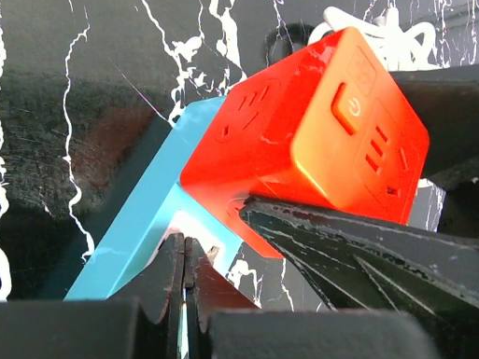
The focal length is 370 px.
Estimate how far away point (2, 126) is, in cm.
13.8
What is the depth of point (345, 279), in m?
0.114
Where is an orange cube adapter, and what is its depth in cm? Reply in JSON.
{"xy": [320, 130], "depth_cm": 10.3}
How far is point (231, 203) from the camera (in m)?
0.135
